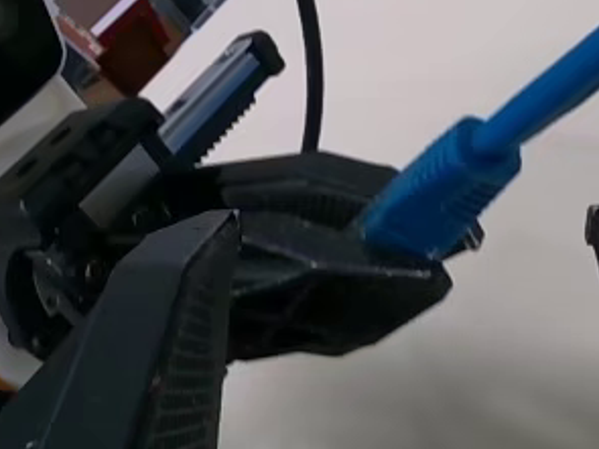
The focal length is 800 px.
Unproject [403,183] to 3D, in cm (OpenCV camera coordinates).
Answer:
(1.4, -0.6, 10.8)

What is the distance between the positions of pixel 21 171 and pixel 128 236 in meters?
0.026

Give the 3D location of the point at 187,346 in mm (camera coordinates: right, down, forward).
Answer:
(-10, 11, 76)

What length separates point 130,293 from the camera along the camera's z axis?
77mm

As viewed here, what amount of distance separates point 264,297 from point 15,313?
0.073 meters

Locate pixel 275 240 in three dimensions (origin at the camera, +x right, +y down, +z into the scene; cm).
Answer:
(-0.4, 0.2, 12.6)

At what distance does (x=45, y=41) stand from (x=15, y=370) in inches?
2.91

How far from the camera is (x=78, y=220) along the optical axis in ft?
0.527

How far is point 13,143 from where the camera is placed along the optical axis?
17.9 cm

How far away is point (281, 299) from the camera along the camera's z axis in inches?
4.86

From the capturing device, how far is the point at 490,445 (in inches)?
9.48

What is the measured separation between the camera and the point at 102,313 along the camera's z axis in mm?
74

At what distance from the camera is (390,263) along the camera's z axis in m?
0.114

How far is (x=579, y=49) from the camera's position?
0.079 meters

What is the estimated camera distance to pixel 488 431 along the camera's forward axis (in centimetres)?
24.4

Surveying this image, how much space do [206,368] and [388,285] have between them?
39mm
